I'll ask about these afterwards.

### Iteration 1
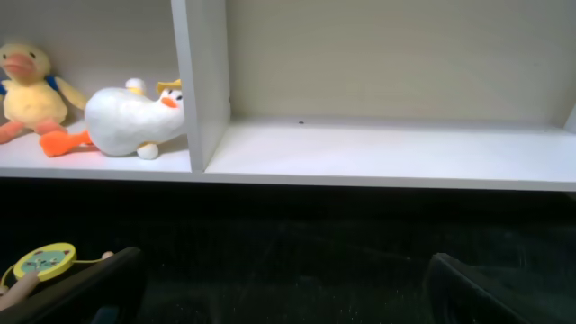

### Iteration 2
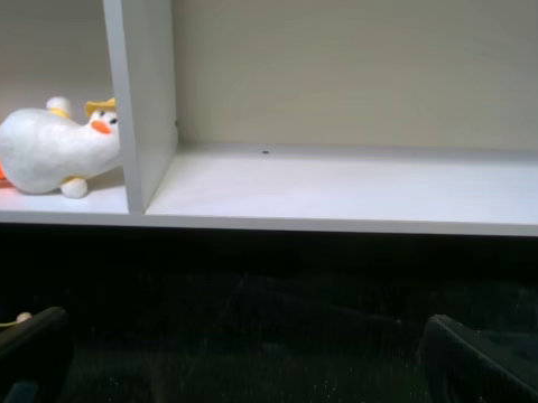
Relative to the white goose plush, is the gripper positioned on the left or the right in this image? Right.
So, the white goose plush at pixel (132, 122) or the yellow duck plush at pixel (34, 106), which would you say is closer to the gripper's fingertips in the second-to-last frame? The white goose plush.
